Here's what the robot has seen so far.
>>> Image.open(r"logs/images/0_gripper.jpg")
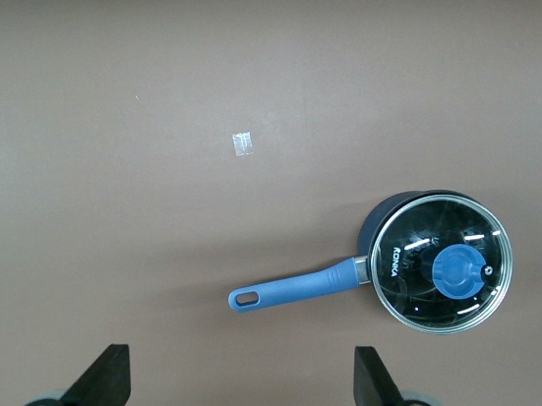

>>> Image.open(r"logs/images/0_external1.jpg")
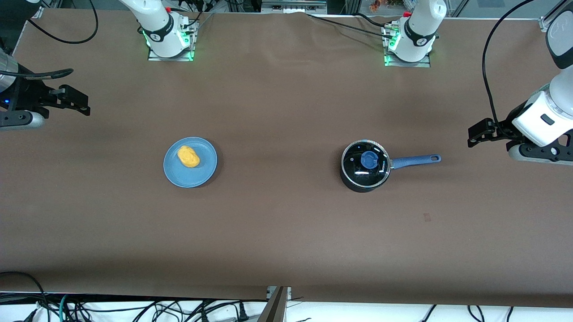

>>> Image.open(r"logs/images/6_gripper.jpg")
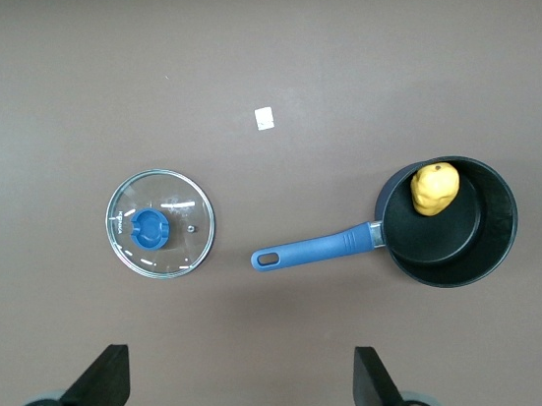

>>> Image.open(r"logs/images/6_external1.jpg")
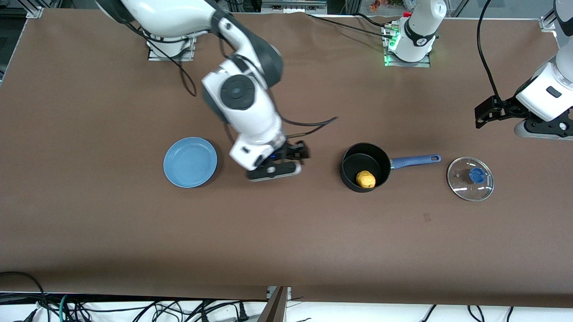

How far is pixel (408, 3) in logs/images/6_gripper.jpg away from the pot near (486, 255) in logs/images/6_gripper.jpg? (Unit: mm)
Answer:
368 millimetres
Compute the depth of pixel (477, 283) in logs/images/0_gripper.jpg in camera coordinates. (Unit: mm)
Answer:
415 millimetres
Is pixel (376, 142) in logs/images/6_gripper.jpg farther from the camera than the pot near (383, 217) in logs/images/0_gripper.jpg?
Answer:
yes
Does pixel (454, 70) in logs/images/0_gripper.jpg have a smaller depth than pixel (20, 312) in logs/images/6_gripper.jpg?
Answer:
yes
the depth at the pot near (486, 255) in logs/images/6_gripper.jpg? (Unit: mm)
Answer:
517 millimetres
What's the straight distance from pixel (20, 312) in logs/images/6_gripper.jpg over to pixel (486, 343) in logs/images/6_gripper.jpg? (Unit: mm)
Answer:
750 millimetres
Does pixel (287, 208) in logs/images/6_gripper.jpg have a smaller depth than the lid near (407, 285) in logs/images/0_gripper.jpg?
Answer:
no
